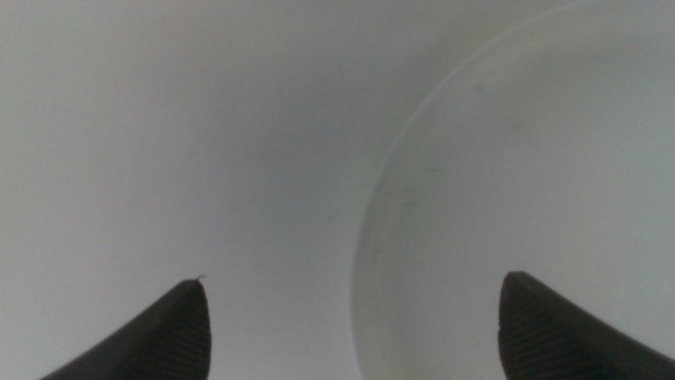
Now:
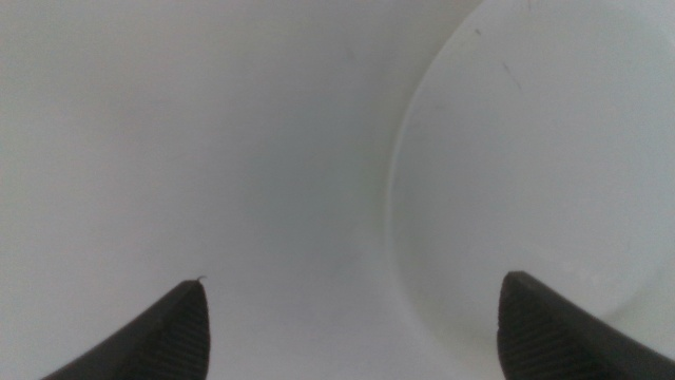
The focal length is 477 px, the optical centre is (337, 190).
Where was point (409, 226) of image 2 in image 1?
out of view
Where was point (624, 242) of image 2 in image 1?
out of view
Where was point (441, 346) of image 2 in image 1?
out of view
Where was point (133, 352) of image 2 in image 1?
on the gripper
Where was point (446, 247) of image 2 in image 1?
out of view
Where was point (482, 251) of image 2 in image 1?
out of view
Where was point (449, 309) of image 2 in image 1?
out of view
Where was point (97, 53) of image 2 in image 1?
out of view
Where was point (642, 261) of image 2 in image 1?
out of view
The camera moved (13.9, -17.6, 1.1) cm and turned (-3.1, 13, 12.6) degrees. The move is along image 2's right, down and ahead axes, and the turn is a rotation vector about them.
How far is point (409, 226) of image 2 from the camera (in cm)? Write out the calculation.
Same point in image 1: out of view, so can't triangulate
Depth ≈ 19.3 cm
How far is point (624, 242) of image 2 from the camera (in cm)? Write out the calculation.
Same point in image 1: out of view, so can't triangulate
Depth ≈ 23.3 cm
